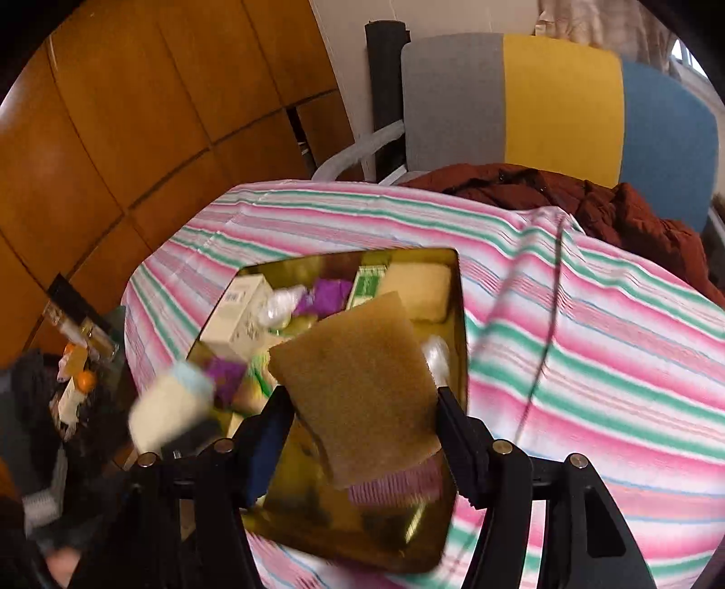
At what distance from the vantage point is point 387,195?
45.5cm

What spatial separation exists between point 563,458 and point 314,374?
0.21 metres

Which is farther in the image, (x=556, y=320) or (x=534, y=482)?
(x=556, y=320)

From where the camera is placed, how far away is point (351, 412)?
97mm

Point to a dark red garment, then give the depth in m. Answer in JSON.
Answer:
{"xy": [566, 195], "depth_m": 0.518}

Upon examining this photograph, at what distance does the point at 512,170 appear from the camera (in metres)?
0.48

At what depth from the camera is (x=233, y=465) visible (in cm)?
6.9

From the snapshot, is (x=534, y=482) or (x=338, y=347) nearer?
(x=534, y=482)

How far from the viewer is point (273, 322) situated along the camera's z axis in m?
0.30

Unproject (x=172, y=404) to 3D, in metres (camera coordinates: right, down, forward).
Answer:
(-0.113, 0.052, 0.134)

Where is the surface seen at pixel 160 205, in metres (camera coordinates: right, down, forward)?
(-0.661, -0.367, 0.689)

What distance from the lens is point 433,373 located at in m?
0.20

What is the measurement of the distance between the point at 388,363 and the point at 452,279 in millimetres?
175

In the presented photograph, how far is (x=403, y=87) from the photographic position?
723mm

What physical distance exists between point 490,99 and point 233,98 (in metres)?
0.89

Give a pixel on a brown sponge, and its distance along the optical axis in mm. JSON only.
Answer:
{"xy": [358, 380], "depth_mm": 100}

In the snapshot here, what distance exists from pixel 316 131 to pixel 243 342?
1202mm

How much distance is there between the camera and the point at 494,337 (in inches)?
9.48

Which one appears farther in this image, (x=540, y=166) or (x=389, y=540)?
(x=540, y=166)
